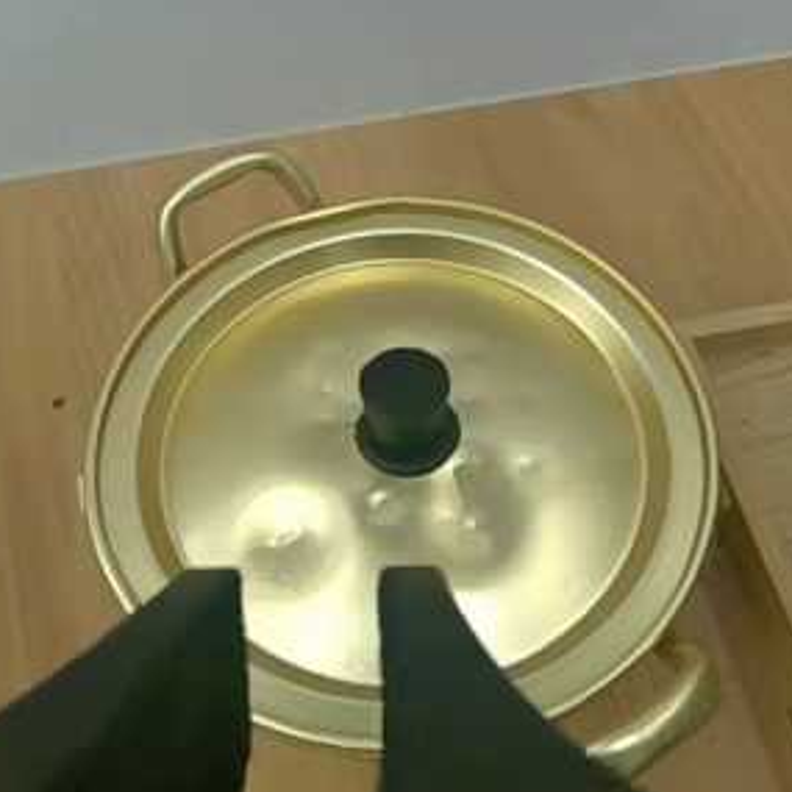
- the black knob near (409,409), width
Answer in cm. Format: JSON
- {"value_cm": 2.4}
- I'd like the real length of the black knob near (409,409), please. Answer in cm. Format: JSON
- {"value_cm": 3.4}
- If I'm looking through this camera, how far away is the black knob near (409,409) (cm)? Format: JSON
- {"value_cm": 27.2}
